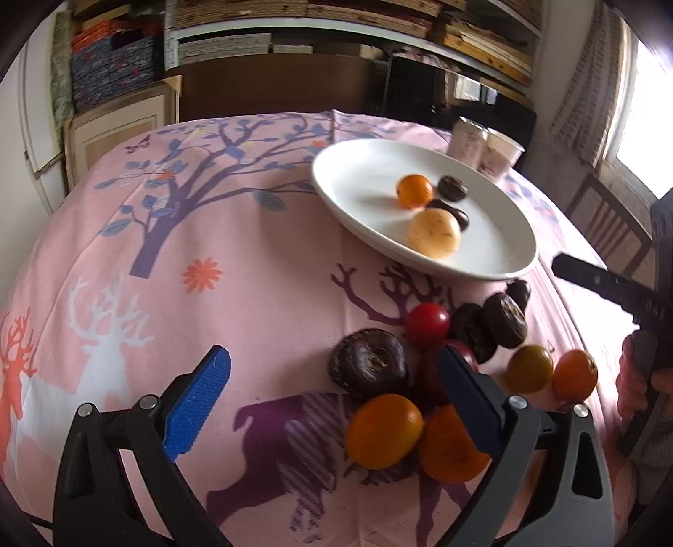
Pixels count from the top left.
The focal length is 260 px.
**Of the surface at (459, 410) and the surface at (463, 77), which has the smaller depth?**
surface at (459, 410)

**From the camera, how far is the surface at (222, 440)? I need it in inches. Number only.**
4.3

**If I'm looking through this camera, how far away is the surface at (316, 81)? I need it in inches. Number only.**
33.3

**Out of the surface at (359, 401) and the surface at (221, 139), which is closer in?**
surface at (359, 401)

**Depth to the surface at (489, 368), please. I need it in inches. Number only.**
6.1

